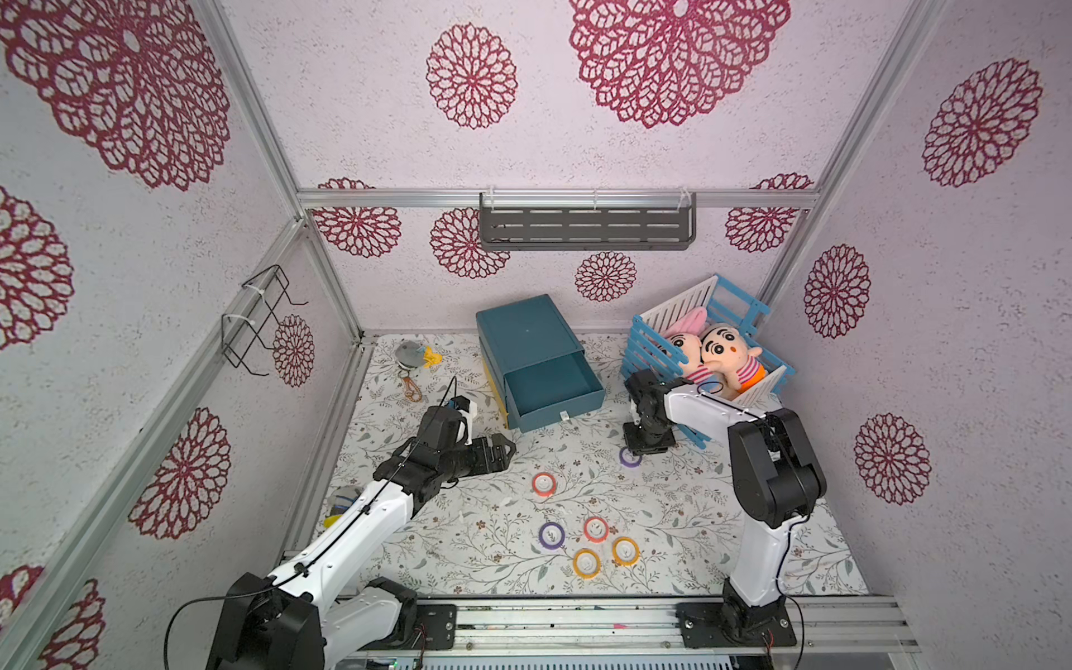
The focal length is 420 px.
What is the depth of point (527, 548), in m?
0.85
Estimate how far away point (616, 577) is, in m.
0.81
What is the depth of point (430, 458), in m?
0.64
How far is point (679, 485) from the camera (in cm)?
93.6
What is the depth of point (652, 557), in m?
0.84
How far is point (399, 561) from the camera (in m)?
0.83
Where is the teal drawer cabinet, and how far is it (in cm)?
(538, 368), 86.4 cm
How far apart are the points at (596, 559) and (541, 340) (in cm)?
46.4
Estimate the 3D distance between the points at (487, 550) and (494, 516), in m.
0.07
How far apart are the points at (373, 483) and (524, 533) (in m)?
0.41
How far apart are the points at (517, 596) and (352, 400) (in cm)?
65.4
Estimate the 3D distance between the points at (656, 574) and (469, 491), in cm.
42.2
